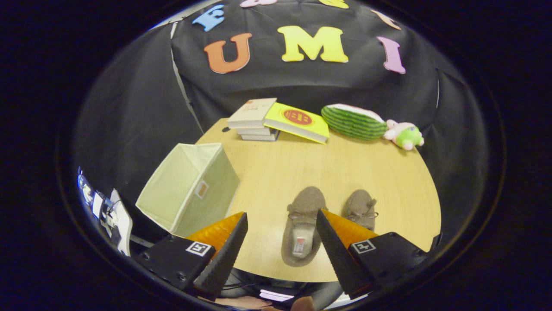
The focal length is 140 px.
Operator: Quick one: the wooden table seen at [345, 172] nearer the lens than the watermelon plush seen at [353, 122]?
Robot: Yes
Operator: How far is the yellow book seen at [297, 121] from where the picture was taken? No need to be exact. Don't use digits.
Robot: Fifty-three centimetres
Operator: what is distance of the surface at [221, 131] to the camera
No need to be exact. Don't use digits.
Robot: Seventy-two centimetres
